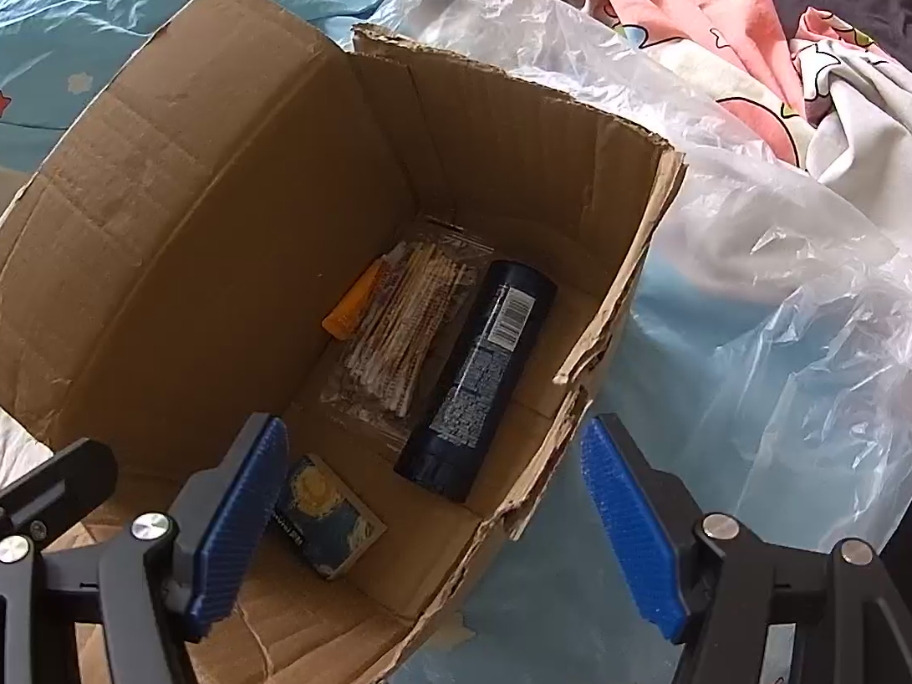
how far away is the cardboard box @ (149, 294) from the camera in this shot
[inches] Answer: approx. 7.8 in
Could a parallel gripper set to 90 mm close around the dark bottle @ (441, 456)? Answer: yes
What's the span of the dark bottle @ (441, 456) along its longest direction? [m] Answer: approx. 0.135 m
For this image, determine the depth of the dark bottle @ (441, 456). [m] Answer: approx. 0.265 m
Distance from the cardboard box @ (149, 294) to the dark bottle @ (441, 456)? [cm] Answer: approx. 16.8 cm
